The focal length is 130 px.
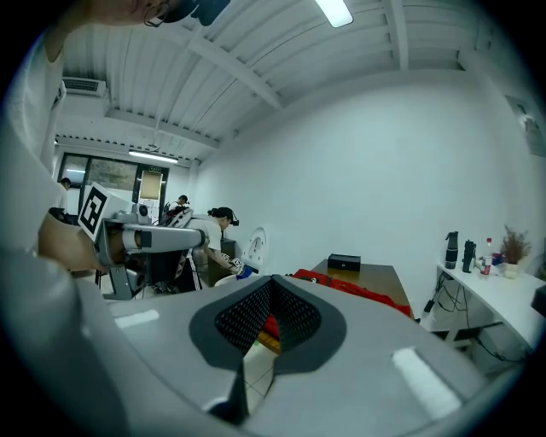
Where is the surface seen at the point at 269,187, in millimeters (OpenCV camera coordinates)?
(-57, -351, 1561)

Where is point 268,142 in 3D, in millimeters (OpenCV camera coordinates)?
(-75, -1009, 1624)

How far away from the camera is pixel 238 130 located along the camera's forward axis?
2190 millimetres

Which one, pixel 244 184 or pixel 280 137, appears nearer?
pixel 280 137

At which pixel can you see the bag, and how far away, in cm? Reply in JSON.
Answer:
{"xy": [358, 288], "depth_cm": 40.2}

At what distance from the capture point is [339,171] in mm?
1052

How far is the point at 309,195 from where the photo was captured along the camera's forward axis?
1228mm

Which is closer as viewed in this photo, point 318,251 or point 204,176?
point 318,251

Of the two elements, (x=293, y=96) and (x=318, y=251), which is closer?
(x=318, y=251)

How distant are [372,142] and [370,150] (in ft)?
0.252

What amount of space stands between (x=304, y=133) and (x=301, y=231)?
3.533 feet

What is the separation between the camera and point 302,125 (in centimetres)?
129.5

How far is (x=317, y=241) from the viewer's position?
1.148 metres

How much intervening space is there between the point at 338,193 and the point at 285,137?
95.3 centimetres

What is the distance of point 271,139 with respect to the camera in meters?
1.591

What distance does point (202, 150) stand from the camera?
2984mm

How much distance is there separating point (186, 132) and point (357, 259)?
337.1 centimetres

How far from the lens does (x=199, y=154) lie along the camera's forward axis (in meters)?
3.159
